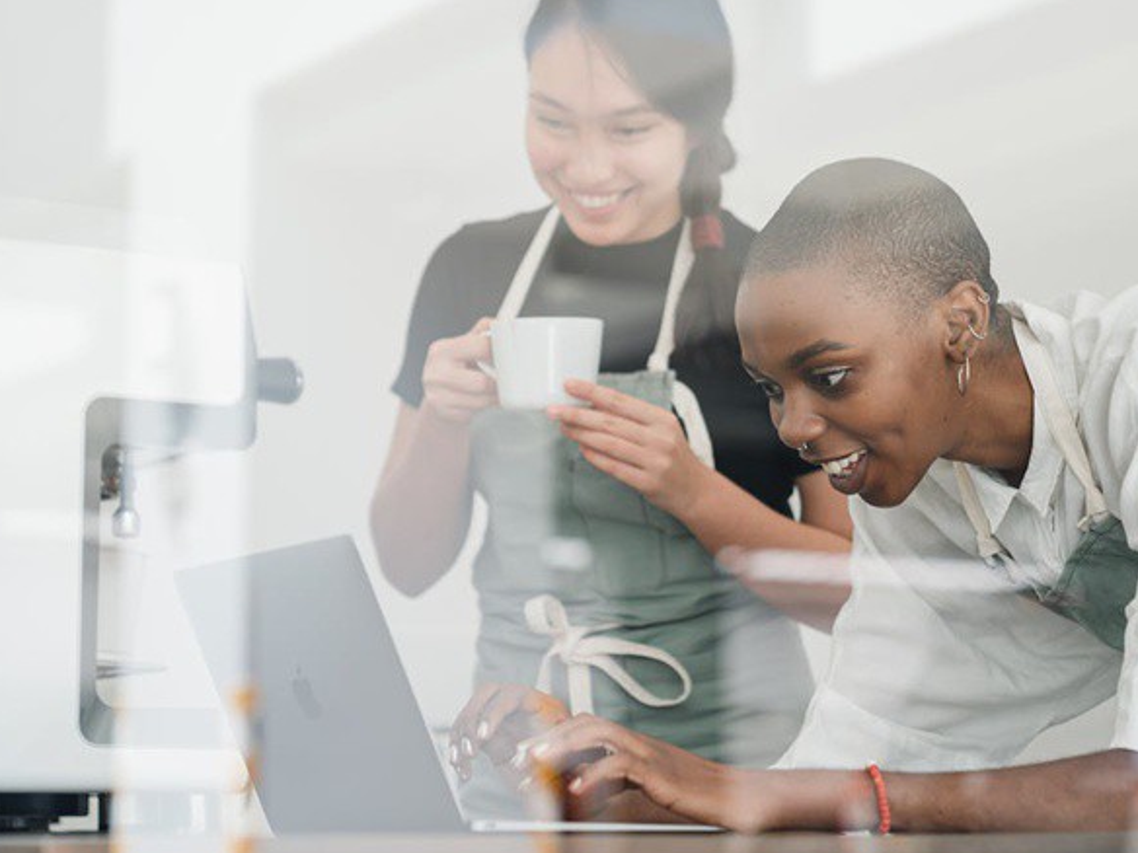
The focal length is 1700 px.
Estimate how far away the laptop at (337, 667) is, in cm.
118.8
